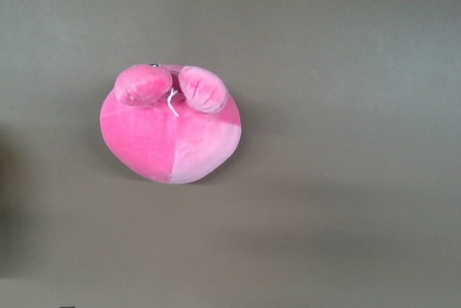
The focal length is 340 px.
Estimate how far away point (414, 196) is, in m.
0.561
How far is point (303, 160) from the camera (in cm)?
54.2
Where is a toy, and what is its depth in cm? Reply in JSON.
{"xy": [170, 123], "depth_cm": 37.2}
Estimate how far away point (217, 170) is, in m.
0.544
